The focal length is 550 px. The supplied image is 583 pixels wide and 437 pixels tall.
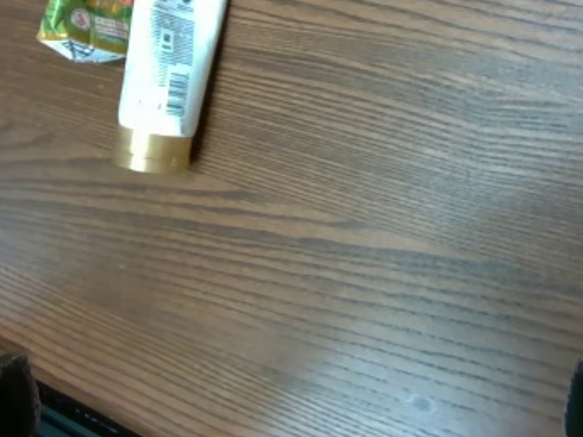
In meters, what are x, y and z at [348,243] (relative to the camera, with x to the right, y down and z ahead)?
(0.035, 0.015, 0.337)

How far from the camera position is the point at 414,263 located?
32.1 cm

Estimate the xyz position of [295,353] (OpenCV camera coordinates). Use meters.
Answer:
(0.003, 0.087, 0.362)

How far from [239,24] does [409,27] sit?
11.1 centimetres

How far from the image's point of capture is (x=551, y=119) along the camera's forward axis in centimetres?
28.1

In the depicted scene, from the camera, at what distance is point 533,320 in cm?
29.8

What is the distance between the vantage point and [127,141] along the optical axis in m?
0.338

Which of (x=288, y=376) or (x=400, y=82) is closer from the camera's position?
(x=400, y=82)

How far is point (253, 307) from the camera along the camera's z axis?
371mm

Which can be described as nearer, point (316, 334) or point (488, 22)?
point (488, 22)

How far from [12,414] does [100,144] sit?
345 millimetres

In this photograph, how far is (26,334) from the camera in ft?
1.535

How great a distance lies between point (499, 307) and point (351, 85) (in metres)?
0.151

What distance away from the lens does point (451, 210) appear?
0.308 meters

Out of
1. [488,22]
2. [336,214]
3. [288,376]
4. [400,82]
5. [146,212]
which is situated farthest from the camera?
[146,212]

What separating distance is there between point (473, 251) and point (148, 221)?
0.741 feet

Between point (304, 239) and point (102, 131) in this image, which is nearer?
point (304, 239)

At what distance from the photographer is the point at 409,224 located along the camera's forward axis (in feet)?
1.048

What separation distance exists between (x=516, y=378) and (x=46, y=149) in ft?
1.217

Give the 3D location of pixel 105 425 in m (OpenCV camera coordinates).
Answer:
(-0.140, 0.157, 0.427)

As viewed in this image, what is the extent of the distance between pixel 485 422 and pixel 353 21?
0.243 meters

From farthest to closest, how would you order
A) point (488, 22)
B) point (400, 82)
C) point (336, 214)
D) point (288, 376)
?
point (288, 376)
point (336, 214)
point (400, 82)
point (488, 22)

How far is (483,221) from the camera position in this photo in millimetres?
302
